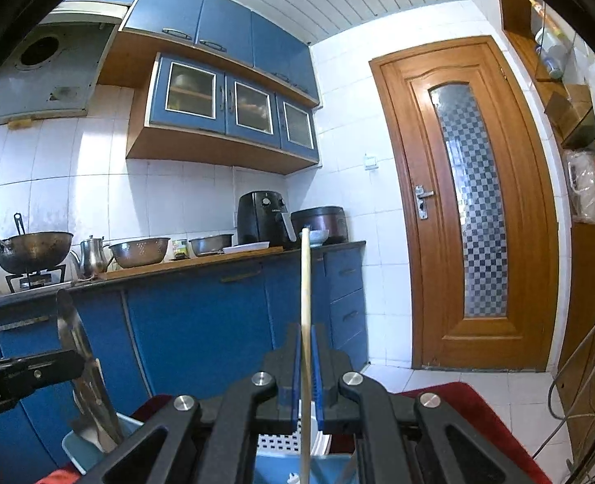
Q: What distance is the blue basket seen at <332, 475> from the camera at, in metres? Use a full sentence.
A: Along the camera's viewing axis, the blue basket seen at <332, 475> is 0.087 m out.
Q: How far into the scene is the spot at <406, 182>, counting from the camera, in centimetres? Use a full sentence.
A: The spot at <406, 182> lies at roughly 127.2 cm from the camera.
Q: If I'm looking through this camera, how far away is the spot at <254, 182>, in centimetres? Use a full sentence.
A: Relative to the camera, the spot at <254, 182> sits at a depth of 155.7 cm.
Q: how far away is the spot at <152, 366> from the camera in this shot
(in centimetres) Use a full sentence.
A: The spot at <152, 366> has a depth from the camera of 51.0 cm.
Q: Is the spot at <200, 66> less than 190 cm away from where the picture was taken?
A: Yep.
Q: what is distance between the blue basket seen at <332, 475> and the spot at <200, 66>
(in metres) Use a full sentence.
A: A straight line from the blue basket seen at <332, 475> to the spot at <200, 66> would be 1.358 m long.
